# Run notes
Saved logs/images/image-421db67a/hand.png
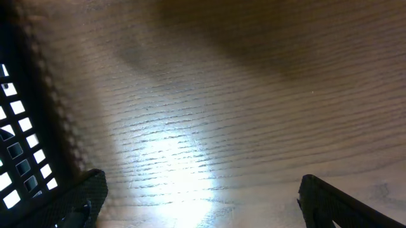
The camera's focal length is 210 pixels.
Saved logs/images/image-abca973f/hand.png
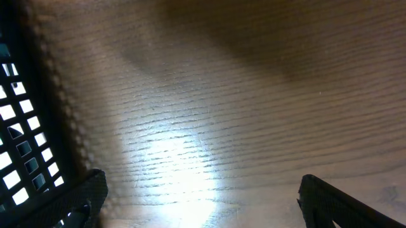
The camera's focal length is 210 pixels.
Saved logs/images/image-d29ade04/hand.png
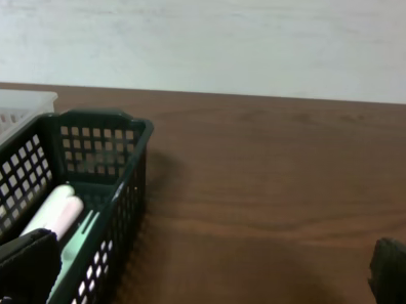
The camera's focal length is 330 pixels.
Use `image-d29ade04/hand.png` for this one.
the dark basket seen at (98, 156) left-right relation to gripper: Left.
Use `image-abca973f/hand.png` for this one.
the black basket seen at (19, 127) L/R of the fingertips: Left.
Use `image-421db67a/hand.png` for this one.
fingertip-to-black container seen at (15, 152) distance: 123 millimeters.
